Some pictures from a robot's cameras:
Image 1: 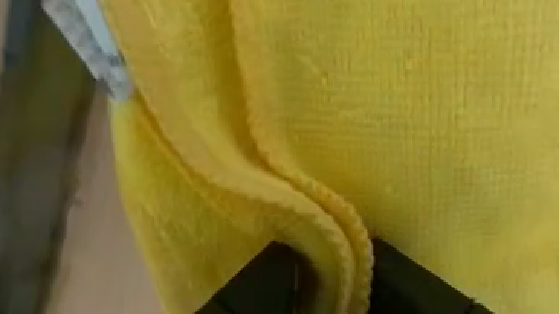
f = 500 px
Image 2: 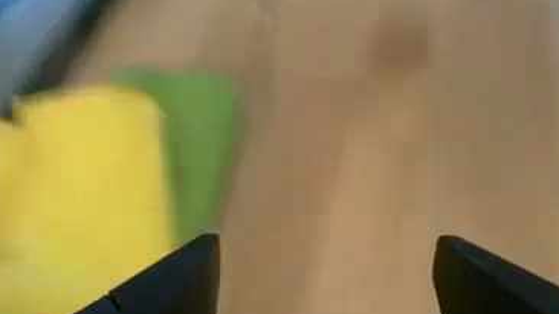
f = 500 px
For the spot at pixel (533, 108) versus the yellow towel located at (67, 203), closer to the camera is the yellow towel located at (67, 203).
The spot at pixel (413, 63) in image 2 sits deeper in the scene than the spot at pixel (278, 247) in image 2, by 8 cm.
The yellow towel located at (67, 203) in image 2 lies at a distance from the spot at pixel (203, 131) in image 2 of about 10 cm.
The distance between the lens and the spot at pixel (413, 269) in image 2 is 30 cm.
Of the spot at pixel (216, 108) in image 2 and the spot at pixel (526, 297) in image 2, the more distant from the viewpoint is the spot at pixel (216, 108) in image 2.
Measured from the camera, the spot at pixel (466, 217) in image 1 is 10 cm away.
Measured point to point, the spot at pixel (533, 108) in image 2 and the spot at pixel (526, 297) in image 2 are 32 cm apart.
